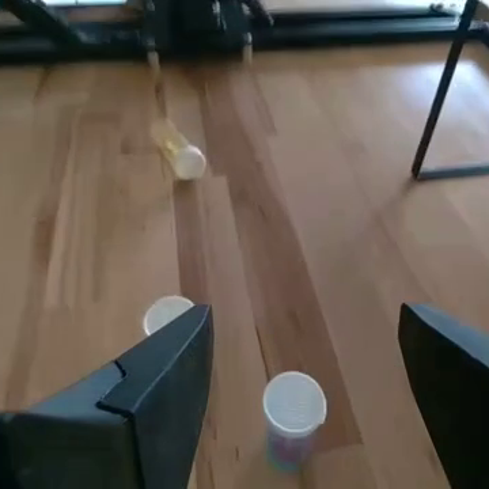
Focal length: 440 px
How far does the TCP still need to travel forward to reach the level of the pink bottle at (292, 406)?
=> Something like 0.05 metres.
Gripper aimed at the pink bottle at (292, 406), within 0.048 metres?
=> nope
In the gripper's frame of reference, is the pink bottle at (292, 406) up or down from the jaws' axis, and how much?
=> Move 0.07 metres down.
